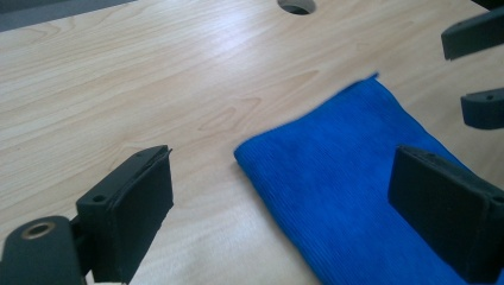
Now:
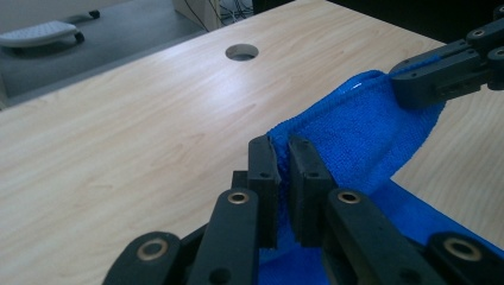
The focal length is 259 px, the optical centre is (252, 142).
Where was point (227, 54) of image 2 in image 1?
[279, 1]
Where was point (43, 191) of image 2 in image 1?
[65, 146]
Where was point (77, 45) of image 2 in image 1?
out of view
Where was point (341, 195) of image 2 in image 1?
on the gripper
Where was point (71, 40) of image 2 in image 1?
out of view
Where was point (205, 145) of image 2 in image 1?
[262, 113]
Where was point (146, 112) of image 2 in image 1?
[188, 61]
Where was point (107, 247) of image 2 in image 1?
hidden
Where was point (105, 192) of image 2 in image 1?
hidden
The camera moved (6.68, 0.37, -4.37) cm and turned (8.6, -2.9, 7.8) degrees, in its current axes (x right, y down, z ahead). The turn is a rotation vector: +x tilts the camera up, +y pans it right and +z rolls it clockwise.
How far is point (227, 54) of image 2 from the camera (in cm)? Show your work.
In image 1: (279, 1)
Lens distortion: small
With the camera's turn undone = (279, 1) rotated by (-8.6, 2.9, -7.8) degrees = (274, 44)
Shift in x = 274 - 227 = 47 px
Pixels from centre = 274 - 252 = 22 px
Depth = (focal length * move right - pixels from centre * move ahead) / shift = (259 * 6.68 - 22 * (-4.37)) / 47 = (1730.12 - (-96.14)) / 47 = 1826.26 / 47 = 38.9 cm
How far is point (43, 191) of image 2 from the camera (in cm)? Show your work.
In image 1: (65, 146)
Lens distortion: small
With the camera's turn undone = (65, 146) rotated by (-8.6, 2.9, -7.8) degrees = (85, 209)
Shift in x = 85 - 43 = 42 px
Pixels from centre = 85 - 252 = -167 px
Depth = (focal length * move right - pixels from centre * move ahead) / shift = (259 * 6.68 - (-167) * (-4.37)) / 42 = (1730.12 - 729.79) / 42 = 1000.33 / 42 = 23.8 cm
